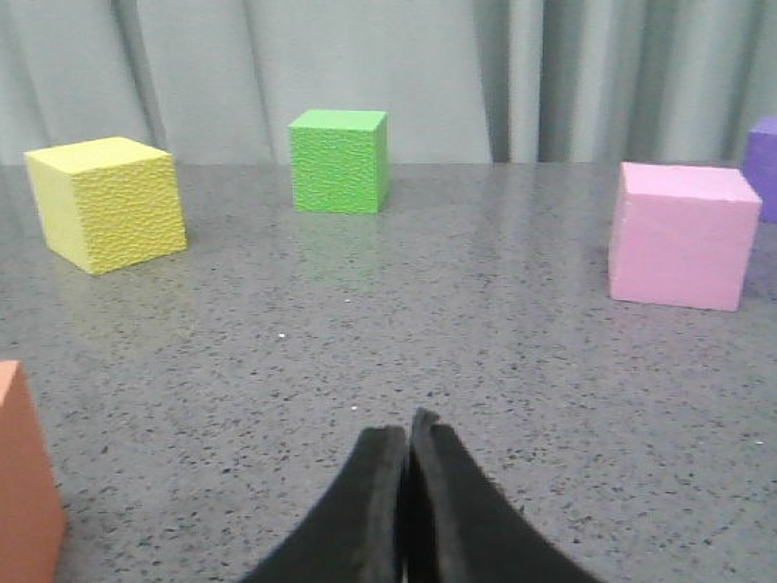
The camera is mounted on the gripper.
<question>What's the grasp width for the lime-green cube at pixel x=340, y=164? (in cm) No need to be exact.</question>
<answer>7</answer>
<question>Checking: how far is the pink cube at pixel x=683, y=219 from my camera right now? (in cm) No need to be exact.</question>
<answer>35</answer>
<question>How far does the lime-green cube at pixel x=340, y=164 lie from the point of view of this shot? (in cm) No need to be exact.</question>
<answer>48</answer>
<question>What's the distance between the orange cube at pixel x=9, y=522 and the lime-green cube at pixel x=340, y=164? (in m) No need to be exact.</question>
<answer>0.35</answer>
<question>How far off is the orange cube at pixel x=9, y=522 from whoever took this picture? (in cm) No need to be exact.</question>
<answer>17</answer>
